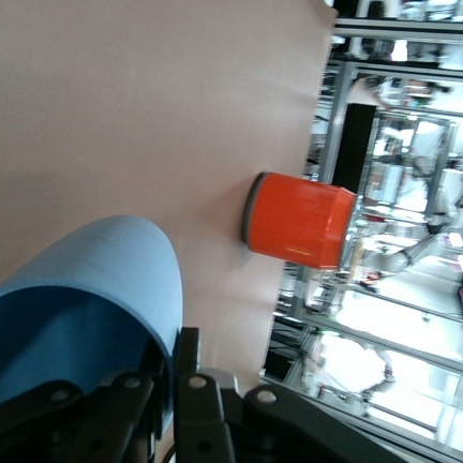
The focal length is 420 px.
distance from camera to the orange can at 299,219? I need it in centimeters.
80.4 cm.
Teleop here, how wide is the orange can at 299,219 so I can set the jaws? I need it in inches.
8.0 in.
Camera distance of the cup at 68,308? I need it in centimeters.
20.8 cm.
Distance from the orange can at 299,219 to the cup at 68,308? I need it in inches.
25.6 in.
